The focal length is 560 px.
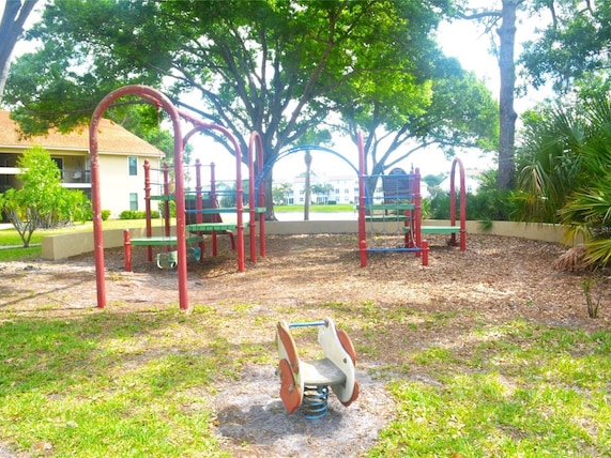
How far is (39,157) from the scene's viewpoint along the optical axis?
62.1ft

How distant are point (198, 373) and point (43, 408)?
44.1 inches

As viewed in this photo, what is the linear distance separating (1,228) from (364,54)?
17.7 m

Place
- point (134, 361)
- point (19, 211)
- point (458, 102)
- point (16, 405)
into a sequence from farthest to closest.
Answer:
point (458, 102) > point (19, 211) > point (134, 361) > point (16, 405)

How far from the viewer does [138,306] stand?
6994 millimetres

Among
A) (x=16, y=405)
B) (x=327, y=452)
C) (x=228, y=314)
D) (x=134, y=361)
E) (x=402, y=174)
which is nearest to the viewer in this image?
(x=327, y=452)

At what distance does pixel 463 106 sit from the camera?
28918 mm

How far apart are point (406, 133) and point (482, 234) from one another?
2133cm

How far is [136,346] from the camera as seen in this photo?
5.16 m

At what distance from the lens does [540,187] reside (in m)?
11.4

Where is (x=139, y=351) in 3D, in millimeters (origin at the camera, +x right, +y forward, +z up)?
(-1486, 4987, -1098)

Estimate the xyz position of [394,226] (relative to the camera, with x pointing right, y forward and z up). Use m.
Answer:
(2.80, 17.67, 0.08)

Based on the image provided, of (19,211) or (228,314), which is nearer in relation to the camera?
(228,314)

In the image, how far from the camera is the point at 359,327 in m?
5.81

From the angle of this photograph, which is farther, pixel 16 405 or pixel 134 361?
pixel 134 361

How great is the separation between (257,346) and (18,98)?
14054mm

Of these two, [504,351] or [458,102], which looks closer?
[504,351]

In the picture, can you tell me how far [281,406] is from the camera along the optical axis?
378 centimetres

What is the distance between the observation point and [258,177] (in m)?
13.2

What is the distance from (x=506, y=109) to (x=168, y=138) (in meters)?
42.9

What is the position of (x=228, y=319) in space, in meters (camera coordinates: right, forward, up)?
(-0.85, 6.16, -1.00)

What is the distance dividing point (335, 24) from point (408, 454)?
45.1 ft

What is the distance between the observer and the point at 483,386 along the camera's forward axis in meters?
4.06
